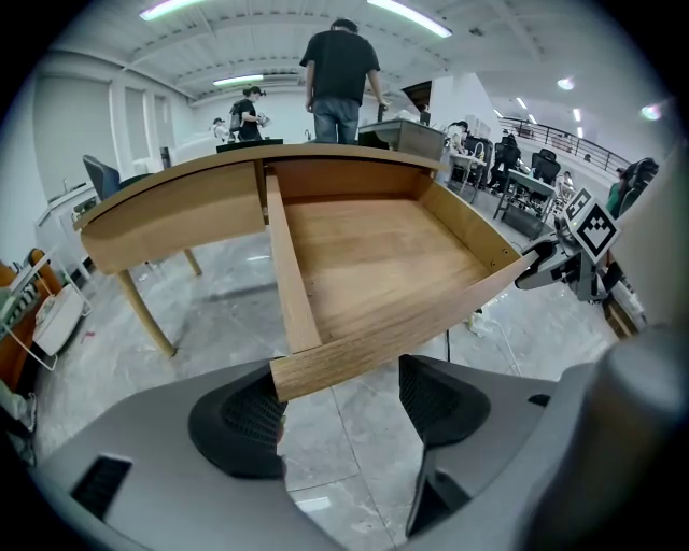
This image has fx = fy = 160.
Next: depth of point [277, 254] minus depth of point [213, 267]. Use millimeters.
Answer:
about -550 millimeters
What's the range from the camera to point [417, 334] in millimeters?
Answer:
about 87 millimeters
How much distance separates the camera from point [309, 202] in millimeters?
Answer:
about 278 millimeters
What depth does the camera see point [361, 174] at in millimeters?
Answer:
about 295 millimeters
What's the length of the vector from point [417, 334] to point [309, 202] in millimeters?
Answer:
about 275 millimeters
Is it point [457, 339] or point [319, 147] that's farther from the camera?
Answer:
point [457, 339]
